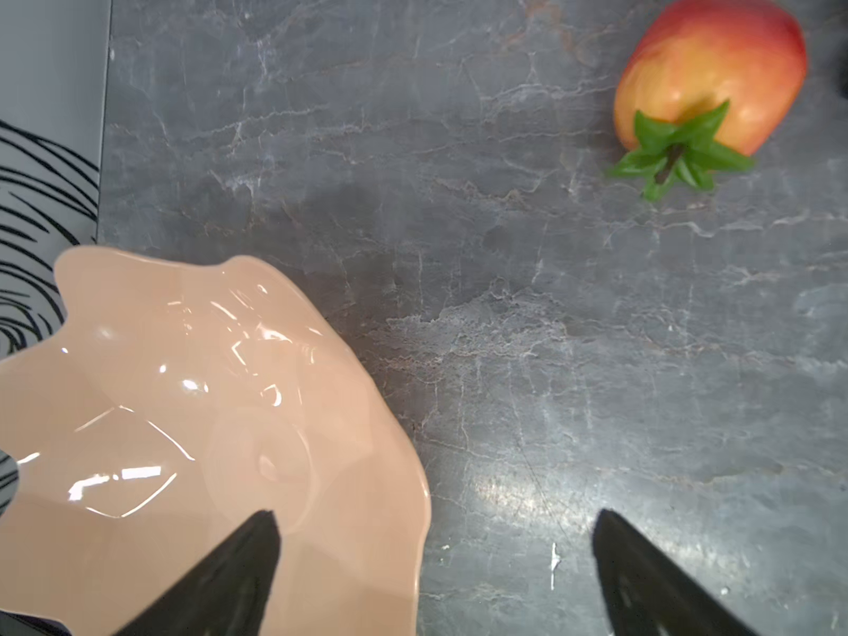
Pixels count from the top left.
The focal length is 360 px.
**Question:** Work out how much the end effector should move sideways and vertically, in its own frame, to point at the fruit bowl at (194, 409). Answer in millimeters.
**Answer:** 152 mm to the left; 59 mm down.

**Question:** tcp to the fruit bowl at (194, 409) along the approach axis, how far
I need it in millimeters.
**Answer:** 119 mm.

